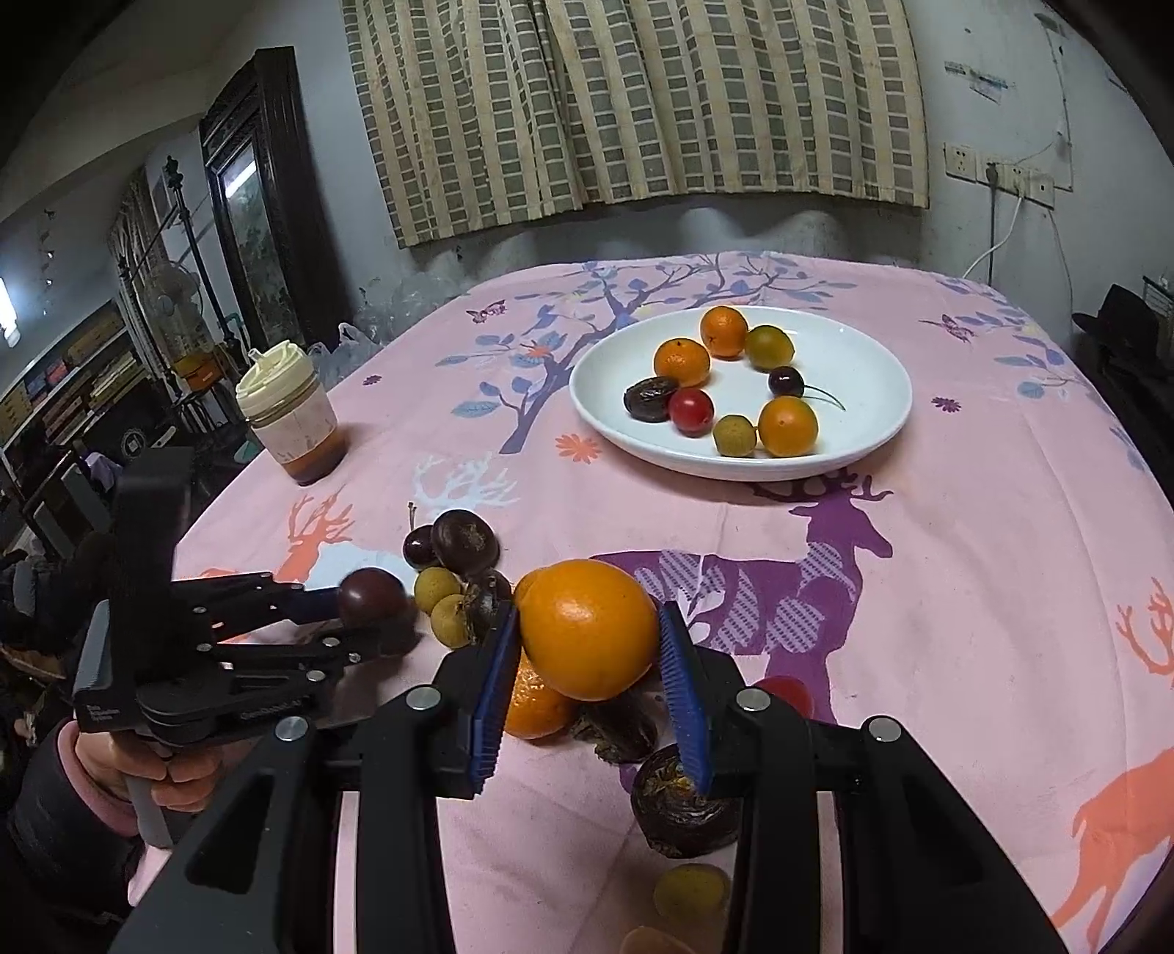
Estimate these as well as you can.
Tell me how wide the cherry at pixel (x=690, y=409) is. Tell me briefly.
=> Looks like 3 centimeters.
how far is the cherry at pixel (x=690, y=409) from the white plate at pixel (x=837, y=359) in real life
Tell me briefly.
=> They're about 16 centimeters apart.
